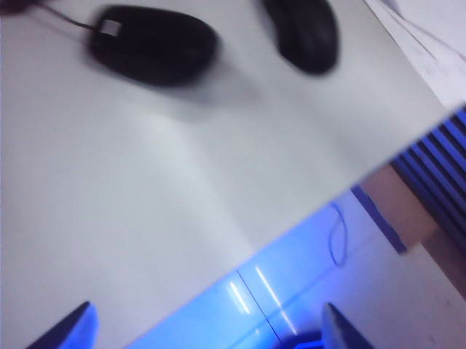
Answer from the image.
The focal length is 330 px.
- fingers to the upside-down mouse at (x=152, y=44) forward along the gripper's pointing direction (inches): 8.6
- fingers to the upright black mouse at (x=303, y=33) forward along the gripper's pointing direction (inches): 11.0
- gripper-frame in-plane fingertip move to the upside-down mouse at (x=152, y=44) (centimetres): left 6.2, up 4.2
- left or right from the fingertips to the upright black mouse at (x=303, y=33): right
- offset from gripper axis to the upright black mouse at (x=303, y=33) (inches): right 2.7, up 1.8
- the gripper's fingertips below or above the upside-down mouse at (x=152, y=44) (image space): below
